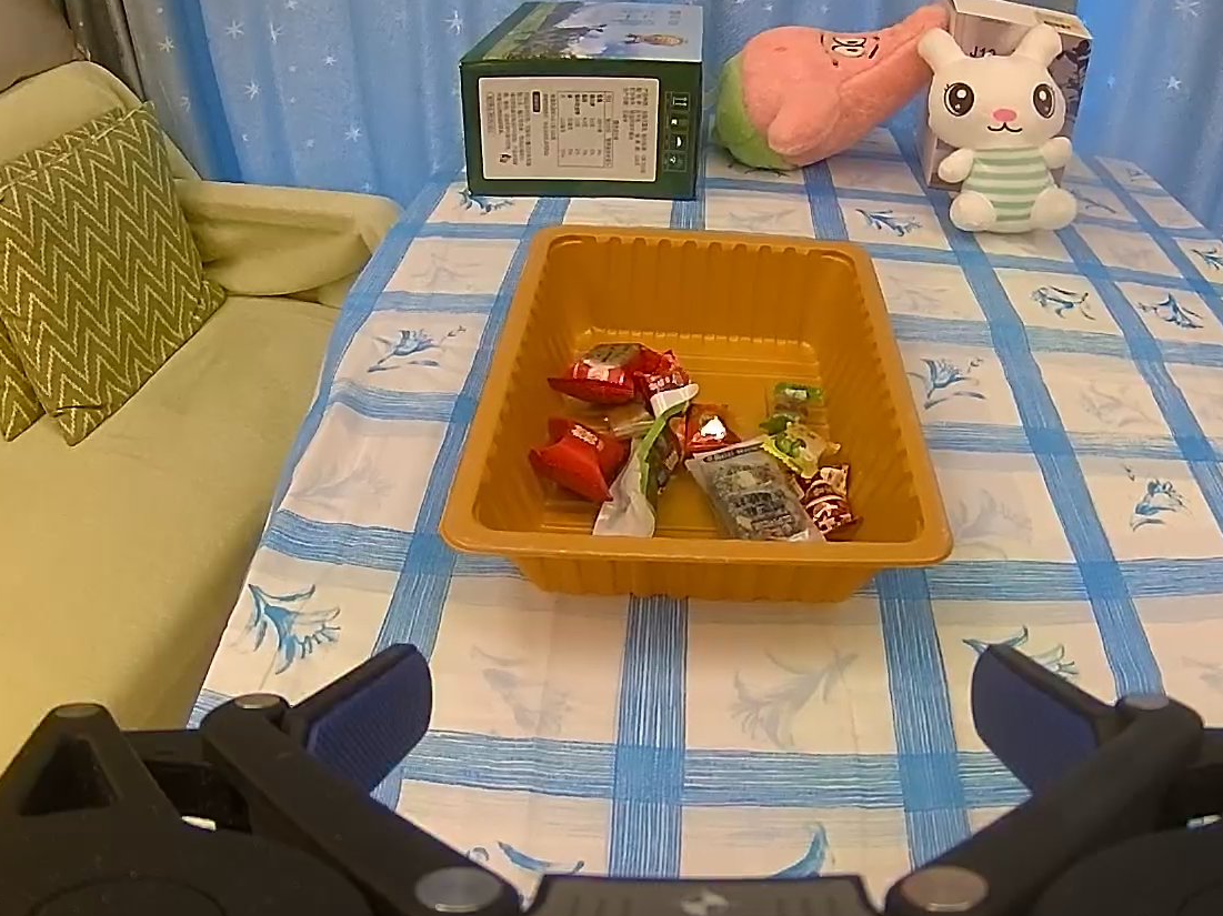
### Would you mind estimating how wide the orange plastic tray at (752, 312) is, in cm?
21 cm

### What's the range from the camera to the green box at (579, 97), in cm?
64 cm

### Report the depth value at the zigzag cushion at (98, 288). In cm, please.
91 cm

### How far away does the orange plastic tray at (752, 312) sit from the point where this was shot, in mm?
542 mm

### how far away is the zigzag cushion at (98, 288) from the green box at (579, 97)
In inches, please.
31 in

